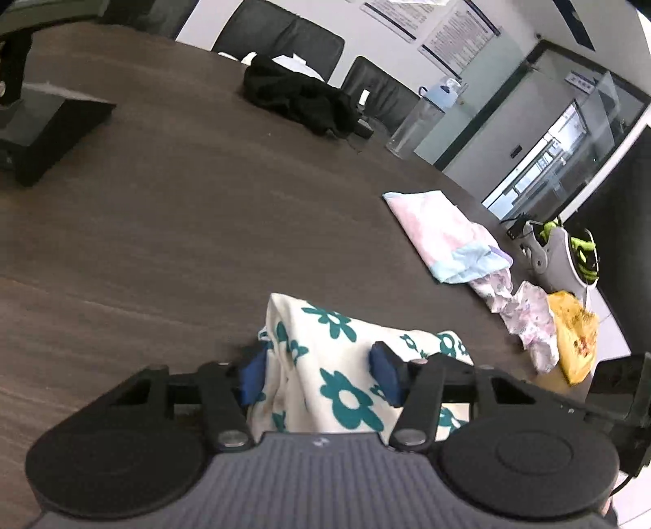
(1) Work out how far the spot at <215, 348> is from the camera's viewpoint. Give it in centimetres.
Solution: 15.5 cm
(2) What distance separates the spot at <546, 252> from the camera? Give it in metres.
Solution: 0.802 m
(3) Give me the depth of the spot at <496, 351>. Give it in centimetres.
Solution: 34.3 cm
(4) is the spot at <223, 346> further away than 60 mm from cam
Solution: yes
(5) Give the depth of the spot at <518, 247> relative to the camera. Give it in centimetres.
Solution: 105.8 cm
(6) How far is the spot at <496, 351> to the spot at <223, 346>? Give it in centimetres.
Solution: 34.2 cm
